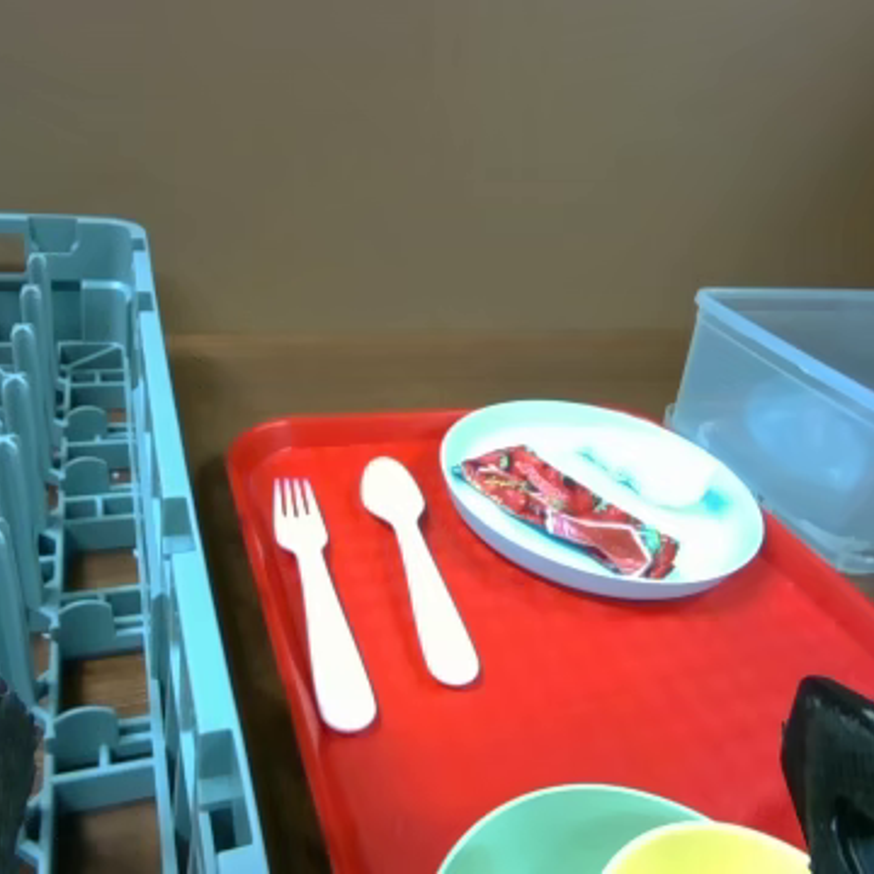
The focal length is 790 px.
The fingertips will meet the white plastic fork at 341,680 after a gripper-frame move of 1.1 inches to the left, 6.1 inches down and 6.7 inches forward.
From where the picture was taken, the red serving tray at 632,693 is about 13.5 inches away.
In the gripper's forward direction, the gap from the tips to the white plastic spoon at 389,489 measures 12.1 inches.
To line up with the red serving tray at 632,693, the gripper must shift right.
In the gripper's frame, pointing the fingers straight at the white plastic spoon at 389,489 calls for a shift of 0.4 inches to the left and 5.7 inches down.
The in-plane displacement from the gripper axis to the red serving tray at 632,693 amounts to 3.8 inches to the right and 7.0 inches down.
